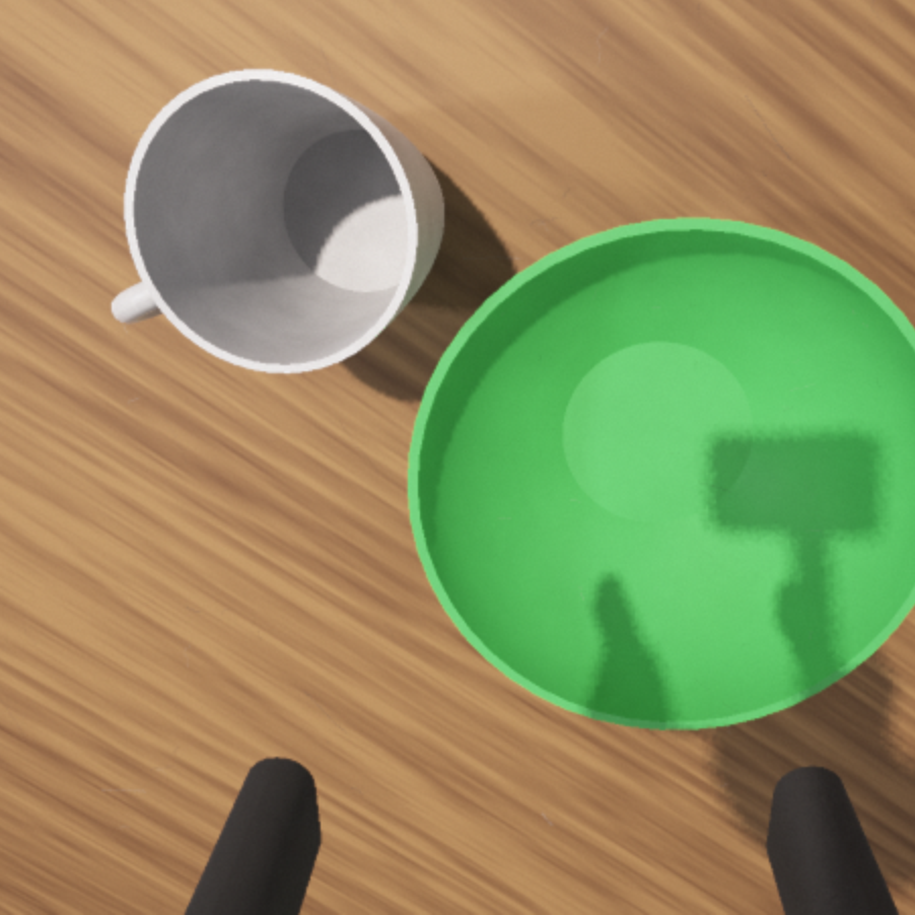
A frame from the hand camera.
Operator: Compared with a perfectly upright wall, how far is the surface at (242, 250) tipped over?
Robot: 5 deg
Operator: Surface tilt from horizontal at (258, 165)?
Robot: 84 deg
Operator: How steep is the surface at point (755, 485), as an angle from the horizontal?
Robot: 39 deg
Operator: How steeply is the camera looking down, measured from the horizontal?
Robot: 70 deg
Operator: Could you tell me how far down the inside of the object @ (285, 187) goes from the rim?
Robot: 0.113 metres
